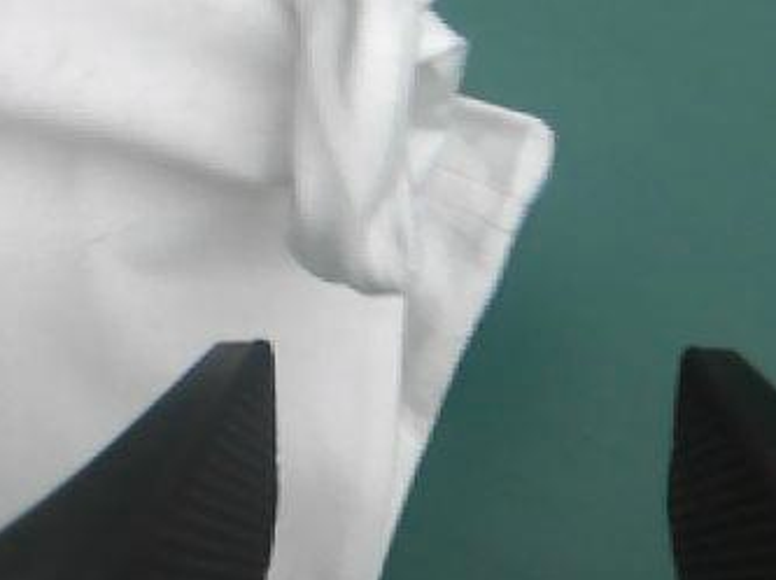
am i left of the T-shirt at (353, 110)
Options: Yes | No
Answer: No
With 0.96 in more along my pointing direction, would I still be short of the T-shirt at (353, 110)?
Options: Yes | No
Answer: Yes
